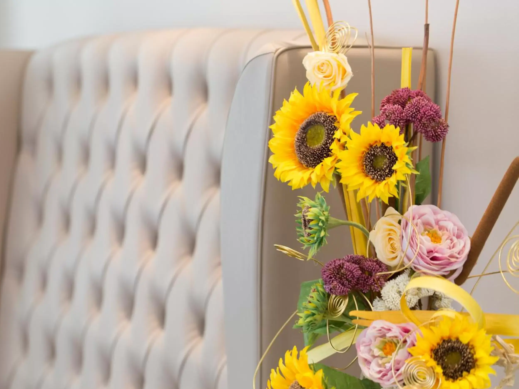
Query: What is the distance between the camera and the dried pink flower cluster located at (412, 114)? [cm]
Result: 113 centimetres.
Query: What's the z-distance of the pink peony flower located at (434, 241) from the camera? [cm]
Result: 112 centimetres.
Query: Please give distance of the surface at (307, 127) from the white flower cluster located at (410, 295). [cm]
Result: 24 centimetres.
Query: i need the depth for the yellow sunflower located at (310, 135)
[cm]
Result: 116 centimetres.
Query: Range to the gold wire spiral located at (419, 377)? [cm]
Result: 102 centimetres.
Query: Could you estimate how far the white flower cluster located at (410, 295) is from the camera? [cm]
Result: 112 centimetres.
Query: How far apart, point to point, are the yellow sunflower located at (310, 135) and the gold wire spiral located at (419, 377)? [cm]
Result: 33 centimetres.
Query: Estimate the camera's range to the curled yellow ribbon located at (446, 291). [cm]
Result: 104 centimetres.
